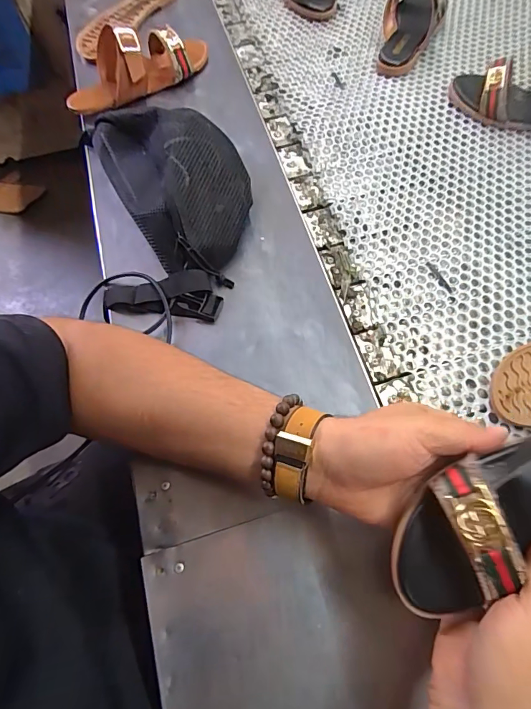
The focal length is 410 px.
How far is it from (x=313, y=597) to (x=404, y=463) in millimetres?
161

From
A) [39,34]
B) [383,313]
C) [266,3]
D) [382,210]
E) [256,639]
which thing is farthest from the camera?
[39,34]

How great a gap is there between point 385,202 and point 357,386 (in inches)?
10.99

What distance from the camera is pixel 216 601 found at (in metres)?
0.335

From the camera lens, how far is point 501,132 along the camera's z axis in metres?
0.572

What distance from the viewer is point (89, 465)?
536 millimetres

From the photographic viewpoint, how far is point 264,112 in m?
0.664

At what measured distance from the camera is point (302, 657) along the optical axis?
11.96 inches

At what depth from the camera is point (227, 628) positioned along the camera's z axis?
12.77 inches

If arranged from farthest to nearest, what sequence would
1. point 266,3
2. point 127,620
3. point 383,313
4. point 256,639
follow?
point 266,3 → point 383,313 → point 127,620 → point 256,639

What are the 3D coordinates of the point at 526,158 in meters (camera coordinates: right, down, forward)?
(0.369, -0.269, 0.550)

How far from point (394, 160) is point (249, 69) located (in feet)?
1.028

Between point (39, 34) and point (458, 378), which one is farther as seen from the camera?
point (39, 34)

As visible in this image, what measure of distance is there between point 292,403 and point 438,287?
0.901 feet

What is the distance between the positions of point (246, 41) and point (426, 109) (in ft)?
1.109

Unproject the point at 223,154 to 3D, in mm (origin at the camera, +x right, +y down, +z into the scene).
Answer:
(-42, -237, 535)

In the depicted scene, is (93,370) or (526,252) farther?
(526,252)

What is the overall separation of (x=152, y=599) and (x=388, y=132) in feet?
2.083

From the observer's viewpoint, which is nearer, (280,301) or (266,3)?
(280,301)

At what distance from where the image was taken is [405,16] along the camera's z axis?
68.9 centimetres

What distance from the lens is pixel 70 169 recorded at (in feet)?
5.958

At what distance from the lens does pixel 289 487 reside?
281 millimetres

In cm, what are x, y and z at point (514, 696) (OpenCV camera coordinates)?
(12.8, 17.6, 17.9)
